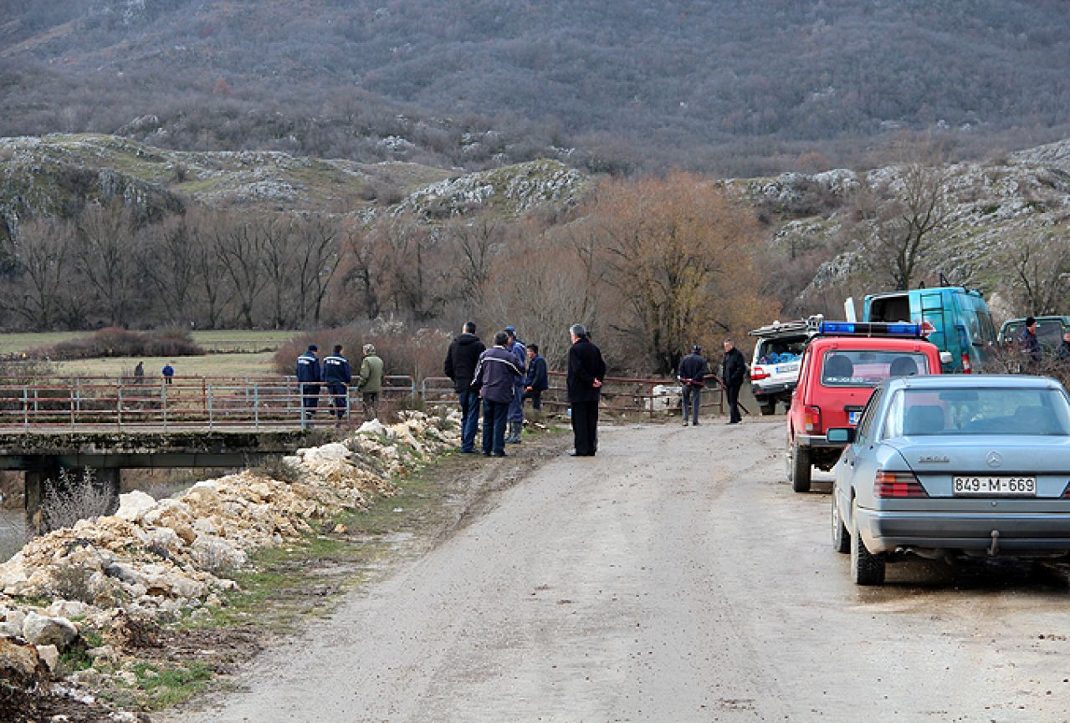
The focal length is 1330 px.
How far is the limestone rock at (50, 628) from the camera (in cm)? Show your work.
Edge pixels: (22, 625), (79, 636)
Actual span: about 32.9 cm
Span in pixels = sqrt((79 - 22)^2 + (636 - 625)^2) = 58 px
Distance = focal length * actual span / span in pixels = 1330 * 32.9 / 58 = 754.4 cm
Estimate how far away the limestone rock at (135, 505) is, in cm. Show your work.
Edge pixels: (118, 505), (156, 505)
Actual span: about 35.0 cm
Span in pixels = 156 - 118 = 38 px
Distance = focal length * actual span / span in pixels = 1330 * 35.0 / 38 = 1225.0 cm
